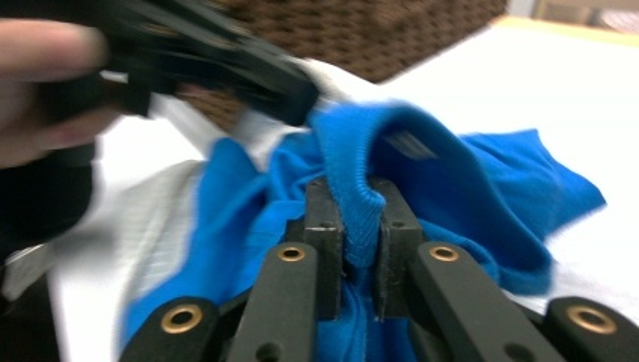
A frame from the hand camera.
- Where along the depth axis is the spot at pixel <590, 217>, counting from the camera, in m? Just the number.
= 0.182
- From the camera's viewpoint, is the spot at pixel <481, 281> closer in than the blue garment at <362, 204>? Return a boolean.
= True
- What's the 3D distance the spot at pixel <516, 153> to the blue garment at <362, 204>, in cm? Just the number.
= 9.0
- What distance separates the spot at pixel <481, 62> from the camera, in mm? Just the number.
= 328
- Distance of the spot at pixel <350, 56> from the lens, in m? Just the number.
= 0.284
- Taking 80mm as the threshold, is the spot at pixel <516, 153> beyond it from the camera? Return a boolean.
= True
